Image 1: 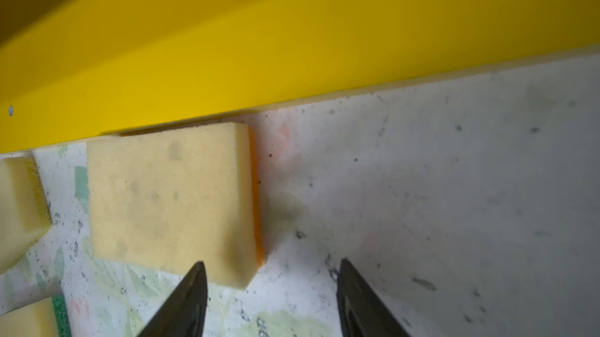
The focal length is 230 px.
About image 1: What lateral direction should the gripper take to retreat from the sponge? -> Right.
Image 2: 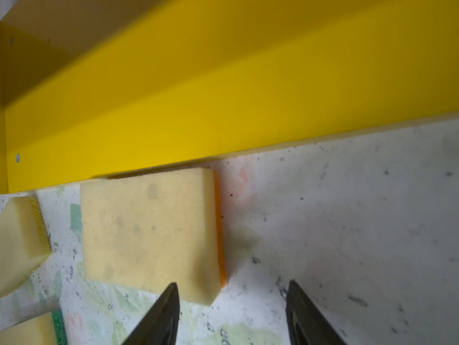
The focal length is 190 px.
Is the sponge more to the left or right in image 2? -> Left.
